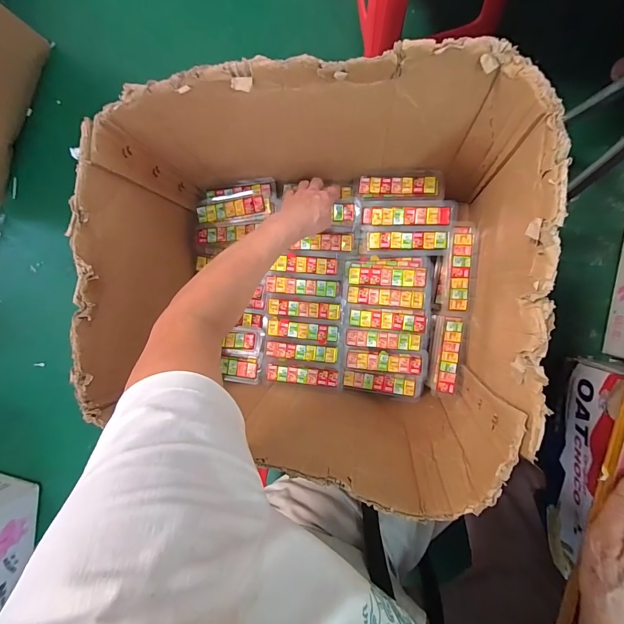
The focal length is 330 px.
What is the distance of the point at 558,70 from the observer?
2.630 ft

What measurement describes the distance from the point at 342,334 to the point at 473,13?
2.914 feet

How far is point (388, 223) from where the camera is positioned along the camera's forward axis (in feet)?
1.766

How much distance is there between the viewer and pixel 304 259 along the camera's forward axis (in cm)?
56.4

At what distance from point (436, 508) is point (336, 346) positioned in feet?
0.925

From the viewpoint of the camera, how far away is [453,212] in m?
0.518

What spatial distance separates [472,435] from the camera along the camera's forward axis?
16.74 inches

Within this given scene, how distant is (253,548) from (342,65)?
1.363 ft

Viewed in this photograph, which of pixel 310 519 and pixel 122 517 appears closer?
pixel 122 517

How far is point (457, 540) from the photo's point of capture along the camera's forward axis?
2.269 feet

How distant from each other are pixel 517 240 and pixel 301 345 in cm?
34.8

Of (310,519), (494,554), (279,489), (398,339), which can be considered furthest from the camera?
(494,554)

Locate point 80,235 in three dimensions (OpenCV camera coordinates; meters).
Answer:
(-0.266, -0.088, 0.381)

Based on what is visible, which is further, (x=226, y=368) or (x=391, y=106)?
(x=226, y=368)

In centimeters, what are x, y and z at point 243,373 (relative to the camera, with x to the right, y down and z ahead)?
(-11.9, 10.7, 57.7)

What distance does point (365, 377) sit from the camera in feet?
1.872

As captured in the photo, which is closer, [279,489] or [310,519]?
[310,519]

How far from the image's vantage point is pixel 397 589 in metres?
0.374

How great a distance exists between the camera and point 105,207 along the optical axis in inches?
16.02

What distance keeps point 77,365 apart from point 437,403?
1.700 ft

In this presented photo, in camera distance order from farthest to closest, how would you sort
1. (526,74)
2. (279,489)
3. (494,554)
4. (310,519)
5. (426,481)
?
(494,554), (279,489), (310,519), (426,481), (526,74)

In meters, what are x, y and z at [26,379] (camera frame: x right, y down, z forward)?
(-1.166, 0.275, 1.357)

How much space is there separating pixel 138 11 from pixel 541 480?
181.1cm
